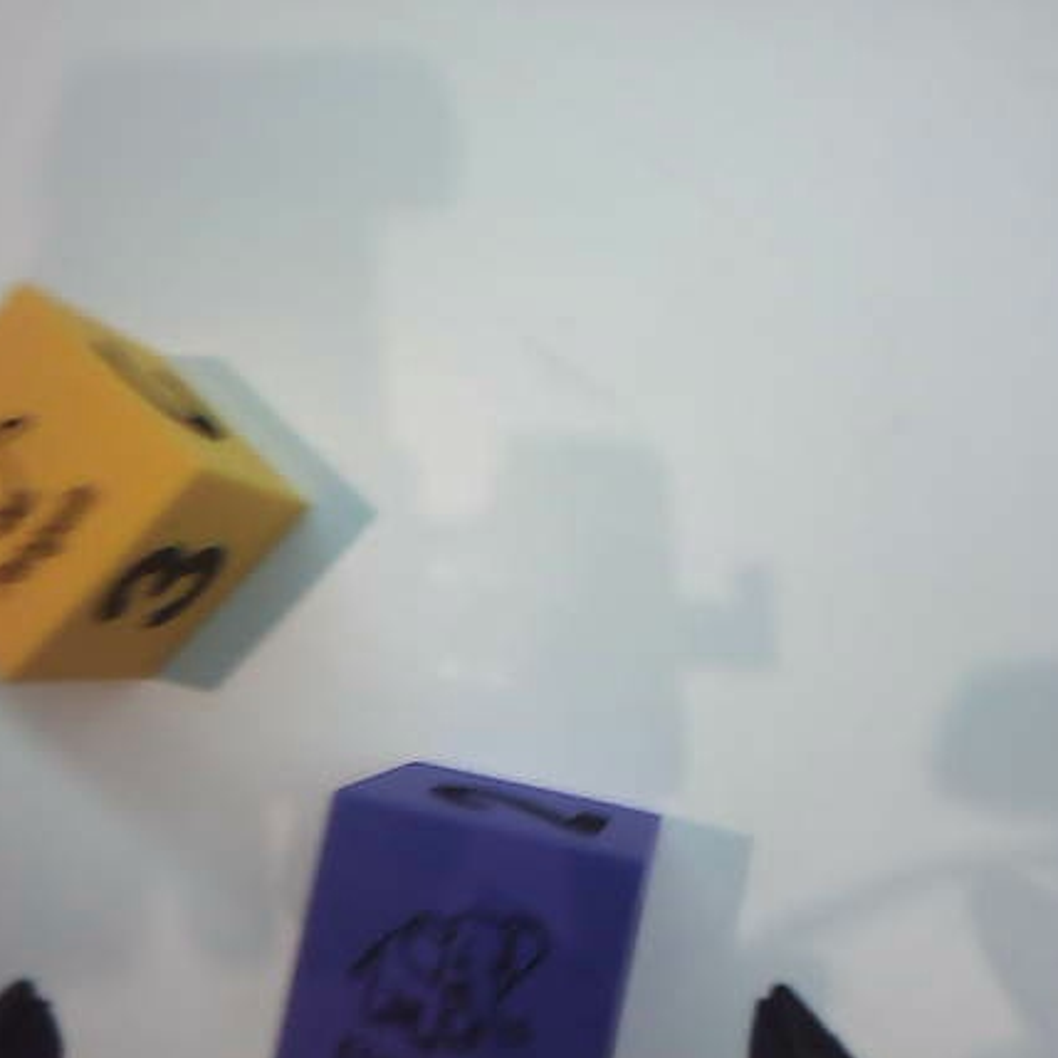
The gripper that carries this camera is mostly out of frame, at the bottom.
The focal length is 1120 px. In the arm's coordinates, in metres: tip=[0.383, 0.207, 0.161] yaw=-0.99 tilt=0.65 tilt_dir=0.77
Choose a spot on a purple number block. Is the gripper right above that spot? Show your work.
Purple number block: pixel (461, 975)
Where the gripper would land: (529, 878)
Offset right in the image: about -0.010 m
Offset up in the image: about -0.015 m
Image right, in the arm's axes = (cos(yaw), sin(yaw)) = (cos(-0.99), sin(-0.99)) = (0.549, -0.836)
Image up, in the arm's axes = (-sin(yaw), cos(yaw)) = (0.836, 0.549)
Move = offset right * image right + offset up * image up = -0.010 * (0.549, -0.836) + (-0.015) * (0.836, 0.549) = (-0.018, 0.000) m
New position = tip + move = (0.383, 0.207) + (-0.018, 0.000) = (0.365, 0.207) m
Length of the move = sqrt((-0.018)^2 + 0.000^2) = 0.018 m
Lined up (within 0.02 m)? 0.018 < 0.02, so yes
